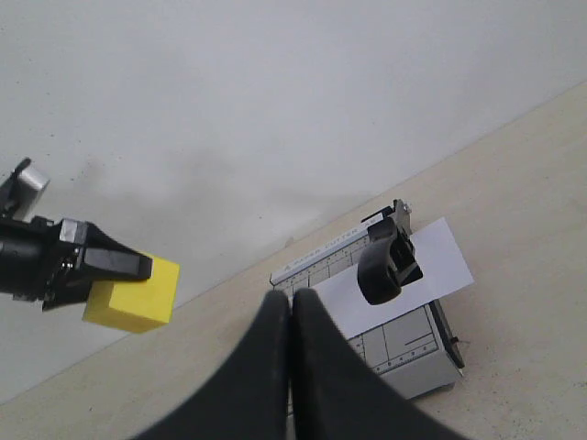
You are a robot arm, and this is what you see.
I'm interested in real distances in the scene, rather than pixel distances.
Query: What is the distance between pixel (350,264) and pixel (480,153), measured point to point?
Result: About 0.24m
Query: Let me check the distance from pixel (321,25) to pixel (377,360).
Result: About 0.41m
Query: How far apart, point to point, are pixel (481,273) and pixel (565,65)?
Result: About 0.33m
Query: I'd like to know how much farther pixel (352,101) is than pixel (377,360) from where the camera is.
Result: About 0.25m
Query: How far away from the viewer does pixel (480,153) sit?
Result: About 0.60m
